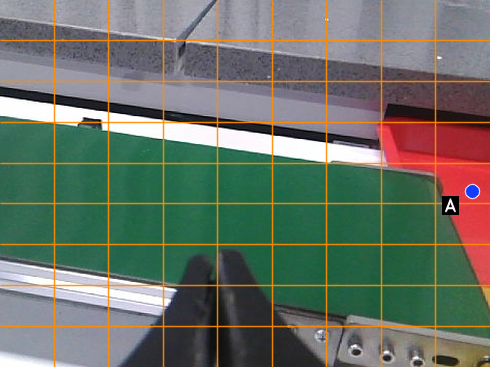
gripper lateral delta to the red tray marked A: Right 0.242 m
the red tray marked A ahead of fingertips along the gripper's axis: 0.345 m
